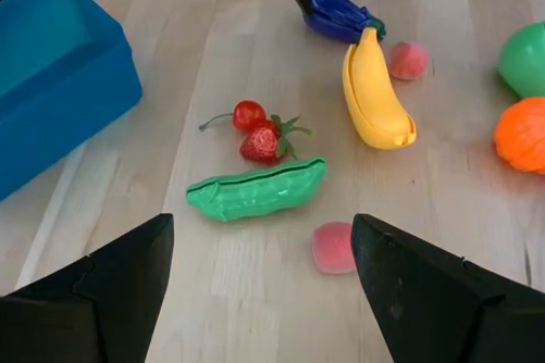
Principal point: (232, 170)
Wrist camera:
**What are the camera-frame x, y, z coordinates of the green pea pod, in inches? The axes are x right, y up, z backward.**
(0.6, -0.5, -8.8)

**The banana's position minus the fingertip position, in camera axes x right, y up, z backward, units of inches: what is it?**
(3.5, 1.9, -4.6)

**Compute the position of the blue tupperware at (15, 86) relative to the camera in inches. Axis convention: x right, y up, z backward.**
(-8.3, 3.2, -13.4)

